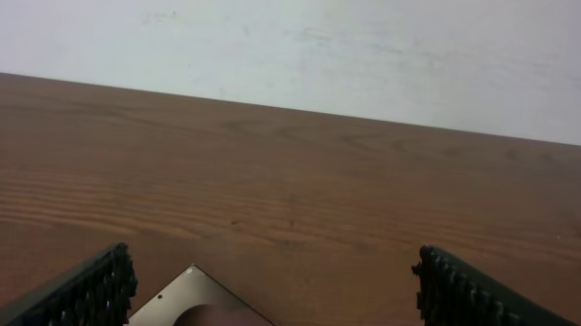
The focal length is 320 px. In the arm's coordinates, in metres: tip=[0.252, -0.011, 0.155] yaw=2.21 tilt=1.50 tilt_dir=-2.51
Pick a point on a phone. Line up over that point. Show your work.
Phone: at (199, 305)
Spot straight below the gripper: below the picture
Error right in the picture ≈ -0.041 m
Error up in the picture ≈ 0.088 m
Picture right, in the arm's axes = (cos(yaw), sin(yaw)) = (cos(2.21), sin(2.21)) = (-0.597, 0.803)
Picture up, in the arm's axes = (-sin(yaw), cos(yaw)) = (-0.803, -0.597)
Move = error right × picture right + error up × picture up = -0.041 × (-0.597, 0.803) + 0.088 × (-0.803, -0.597) = (-0.046, -0.085) m
New position = tip + move = (0.252, -0.011) + (-0.046, -0.085) = (0.206, -0.096) m
Length of the move = √((-0.046)² + (-0.085)²) = 0.097 m
Lined up to begin with (within 0.02 m)? 0.097 ≥ 0.02, so no
